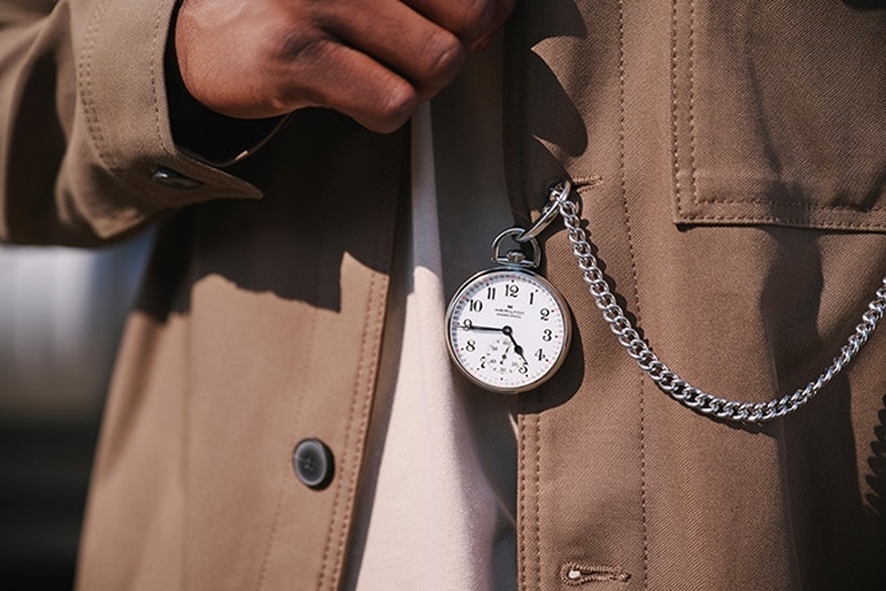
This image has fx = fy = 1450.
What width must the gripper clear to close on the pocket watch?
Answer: about 4.6 cm
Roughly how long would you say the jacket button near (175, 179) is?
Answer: about 2.0 cm
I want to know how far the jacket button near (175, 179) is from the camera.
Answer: about 57.4 cm
